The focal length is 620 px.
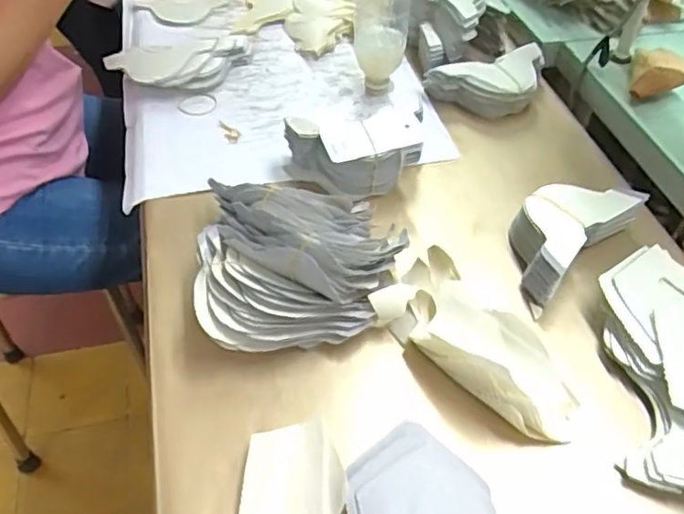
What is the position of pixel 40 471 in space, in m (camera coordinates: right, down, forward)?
(-0.570, 0.406, 1.168)

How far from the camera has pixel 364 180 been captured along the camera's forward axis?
634mm

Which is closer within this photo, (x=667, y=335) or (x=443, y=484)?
(x=443, y=484)

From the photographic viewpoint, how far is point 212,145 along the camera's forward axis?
708 mm

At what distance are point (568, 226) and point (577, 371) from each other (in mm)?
131

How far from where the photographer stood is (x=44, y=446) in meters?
1.196

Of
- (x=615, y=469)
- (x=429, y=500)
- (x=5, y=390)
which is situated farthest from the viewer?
(x=5, y=390)

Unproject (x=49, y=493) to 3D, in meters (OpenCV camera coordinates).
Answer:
(-0.548, 0.444, 1.157)

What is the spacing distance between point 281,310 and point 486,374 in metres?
0.172

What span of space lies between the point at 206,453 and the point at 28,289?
0.492 m

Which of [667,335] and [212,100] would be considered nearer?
[667,335]

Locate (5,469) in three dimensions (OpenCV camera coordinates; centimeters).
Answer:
(-63.5, 40.1, 116.2)

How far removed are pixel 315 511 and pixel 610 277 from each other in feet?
1.047

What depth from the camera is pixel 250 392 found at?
0.510 meters

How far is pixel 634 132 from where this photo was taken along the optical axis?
76.5cm

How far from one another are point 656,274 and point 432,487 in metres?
0.287

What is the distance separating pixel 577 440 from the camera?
47.8 centimetres

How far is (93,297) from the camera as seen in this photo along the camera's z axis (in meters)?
1.367

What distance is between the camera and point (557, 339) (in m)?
0.556

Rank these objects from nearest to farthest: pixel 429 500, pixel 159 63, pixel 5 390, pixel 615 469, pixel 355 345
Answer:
pixel 429 500 → pixel 615 469 → pixel 355 345 → pixel 159 63 → pixel 5 390

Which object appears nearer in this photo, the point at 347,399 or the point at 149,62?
the point at 347,399

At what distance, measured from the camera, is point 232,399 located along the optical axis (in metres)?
0.507

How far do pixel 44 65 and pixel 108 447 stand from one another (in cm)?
75.2
